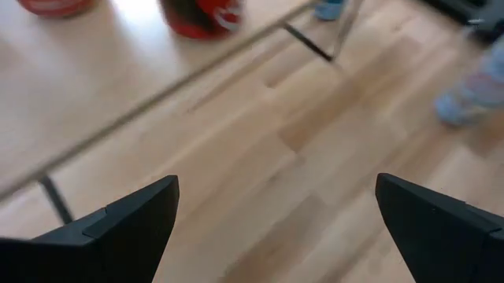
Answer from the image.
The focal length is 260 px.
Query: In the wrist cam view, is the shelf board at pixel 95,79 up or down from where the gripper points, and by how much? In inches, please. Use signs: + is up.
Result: 1.4
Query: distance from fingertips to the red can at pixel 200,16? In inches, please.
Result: 5.3
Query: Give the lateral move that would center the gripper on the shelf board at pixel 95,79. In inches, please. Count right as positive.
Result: -5.0
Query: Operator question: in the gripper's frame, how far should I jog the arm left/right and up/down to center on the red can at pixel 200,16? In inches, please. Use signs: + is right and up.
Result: [-1.9, 3.1]
